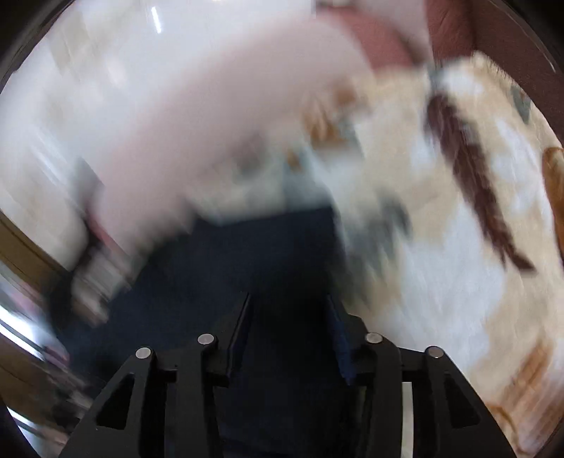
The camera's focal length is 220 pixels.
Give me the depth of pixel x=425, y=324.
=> 10.6 cm
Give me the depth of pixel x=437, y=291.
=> 11.2 cm
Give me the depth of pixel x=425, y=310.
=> 11.1 cm
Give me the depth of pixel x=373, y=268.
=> 14.2 cm
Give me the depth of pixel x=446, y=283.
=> 11.1 cm
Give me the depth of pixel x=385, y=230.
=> 15.0 cm
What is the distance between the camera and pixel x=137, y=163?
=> 36.5 cm
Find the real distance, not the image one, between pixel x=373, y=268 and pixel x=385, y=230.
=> 3.1 cm
